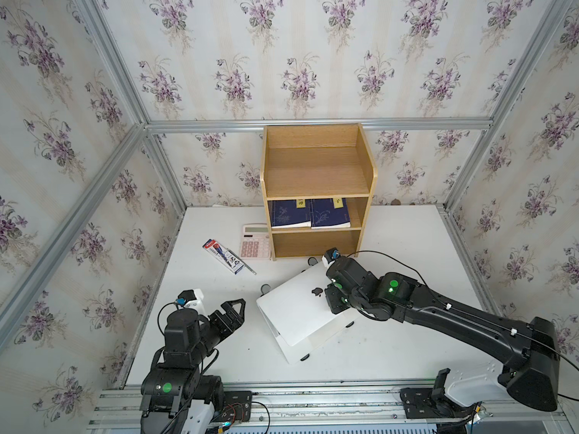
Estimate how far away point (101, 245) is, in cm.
78.8
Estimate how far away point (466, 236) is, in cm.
117.7
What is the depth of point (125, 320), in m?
0.877
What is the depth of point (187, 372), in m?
0.508
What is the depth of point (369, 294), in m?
0.552
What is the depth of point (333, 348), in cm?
85.1
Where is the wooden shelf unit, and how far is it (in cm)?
(335, 162), 91.5 cm
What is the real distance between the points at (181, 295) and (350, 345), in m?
0.513
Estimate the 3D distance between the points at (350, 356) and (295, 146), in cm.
70.0
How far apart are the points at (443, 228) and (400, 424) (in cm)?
75.6
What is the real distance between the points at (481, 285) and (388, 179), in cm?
53.8
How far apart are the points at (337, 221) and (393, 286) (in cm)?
43.5
